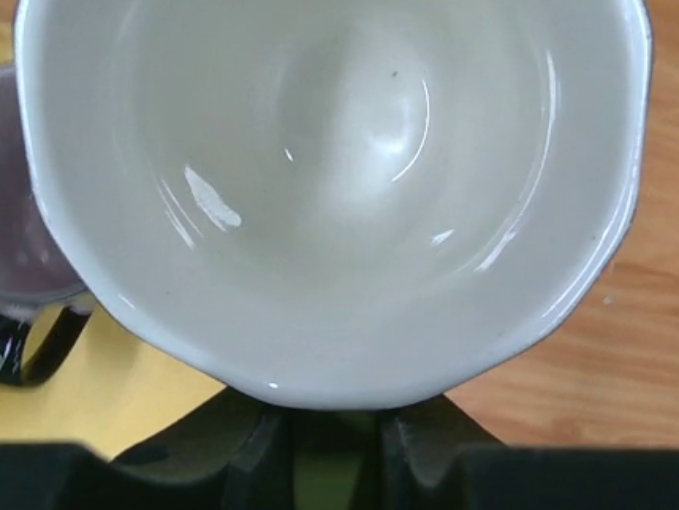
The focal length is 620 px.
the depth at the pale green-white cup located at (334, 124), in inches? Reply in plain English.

The camera is separated from the pale green-white cup located at (334, 124) by 4.5 in.

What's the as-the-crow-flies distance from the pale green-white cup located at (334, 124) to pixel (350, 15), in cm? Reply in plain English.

The distance from the pale green-white cup located at (334, 124) to pixel (350, 15) is 1.9 cm.

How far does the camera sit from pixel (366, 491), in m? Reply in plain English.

In camera coordinates, pixel (366, 491) has a depth of 0.098 m.

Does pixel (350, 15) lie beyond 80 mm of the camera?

yes

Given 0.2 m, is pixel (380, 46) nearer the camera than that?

yes

